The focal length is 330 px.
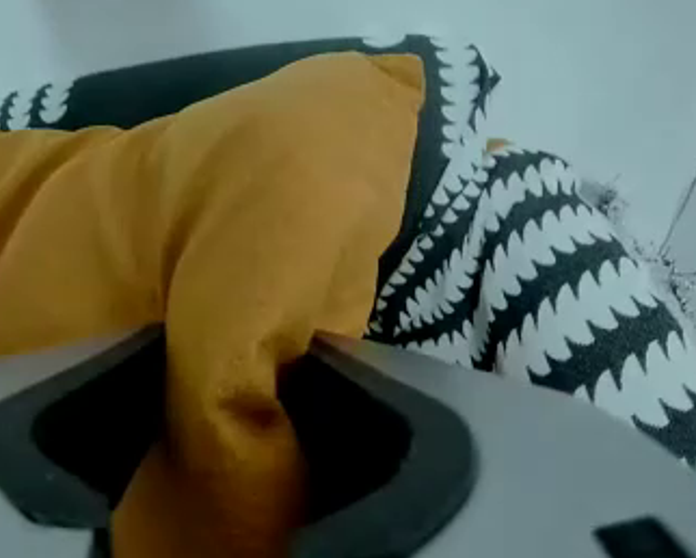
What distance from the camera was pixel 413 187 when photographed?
33.1cm

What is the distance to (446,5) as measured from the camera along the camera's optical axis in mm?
275

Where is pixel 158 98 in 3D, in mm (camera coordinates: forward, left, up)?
(258, 186, 180)

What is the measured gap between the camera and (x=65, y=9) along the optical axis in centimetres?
19.3

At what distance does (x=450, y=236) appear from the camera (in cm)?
34.1

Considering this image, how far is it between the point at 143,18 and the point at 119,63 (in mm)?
67

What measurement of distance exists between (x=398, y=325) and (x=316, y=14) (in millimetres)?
341

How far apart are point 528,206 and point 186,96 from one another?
0.339m

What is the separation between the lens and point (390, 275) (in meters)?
0.374

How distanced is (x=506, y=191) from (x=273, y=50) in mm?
263

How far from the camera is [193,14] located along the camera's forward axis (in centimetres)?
23.9

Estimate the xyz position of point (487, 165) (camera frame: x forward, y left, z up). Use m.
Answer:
(0.327, -0.145, 0.105)

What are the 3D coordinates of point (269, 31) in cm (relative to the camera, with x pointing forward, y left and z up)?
(27.0, 6.7, 25.3)

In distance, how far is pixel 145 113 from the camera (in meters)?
0.259

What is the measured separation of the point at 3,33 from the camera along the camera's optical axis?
7.18 inches

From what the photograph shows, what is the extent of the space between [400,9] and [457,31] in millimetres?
68

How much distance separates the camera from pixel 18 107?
228 mm

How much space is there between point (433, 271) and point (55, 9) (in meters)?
0.536
